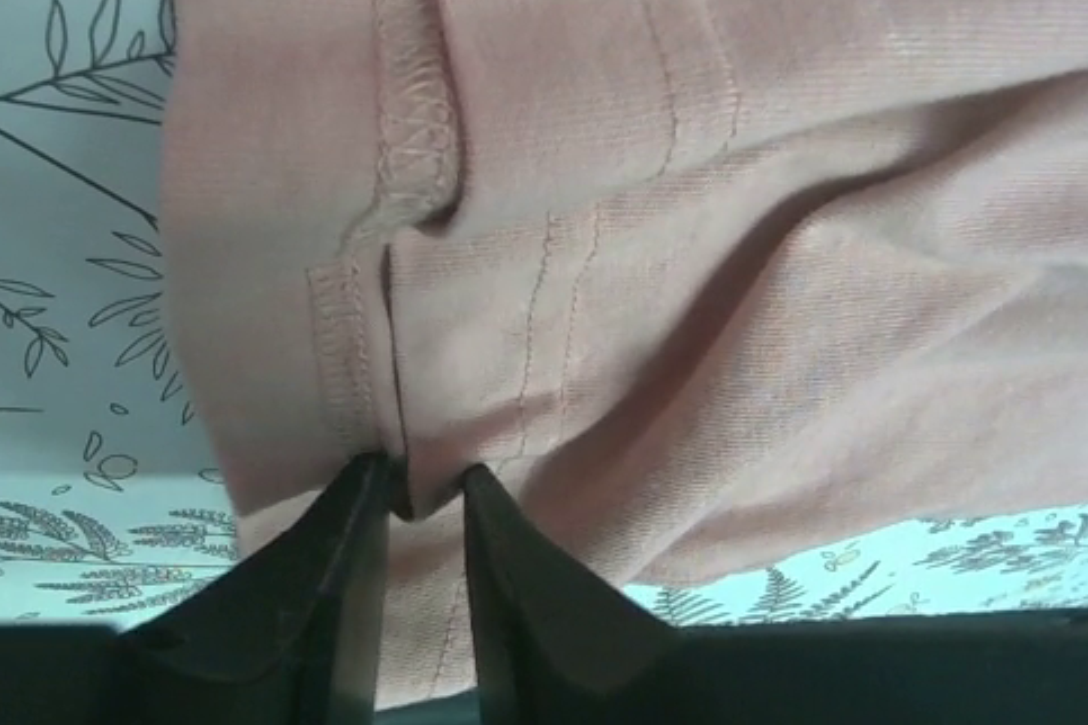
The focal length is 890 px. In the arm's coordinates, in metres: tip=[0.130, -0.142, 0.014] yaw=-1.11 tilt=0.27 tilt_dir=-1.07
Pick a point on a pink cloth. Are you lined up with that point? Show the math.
Pink cloth: at (692, 174)
Spot straight below the gripper: (418, 479)
Gap right in the image ~ 0.033 m
Gap up in the image ~ 0.060 m
Image right, in the arm's axes = (cos(yaw), sin(yaw)) = (cos(-1.11), sin(-1.11)) = (0.445, -0.896)
Image up, in the arm's axes = (-sin(yaw), cos(yaw)) = (0.896, 0.445)
Move = gap right * image right + gap up * image up = 0.033 * (0.445, -0.896) + 0.060 * (0.896, 0.445) = (0.068, -0.003) m
Goal = tip + move = (0.130, -0.142) + (0.068, -0.003) = (0.198, -0.145) m
Length of the move = sqrt(0.068**2 + (-0.003)**2) = 0.068 m
Lined up (within 0.02 m)? 0.068 >= 0.02, so no
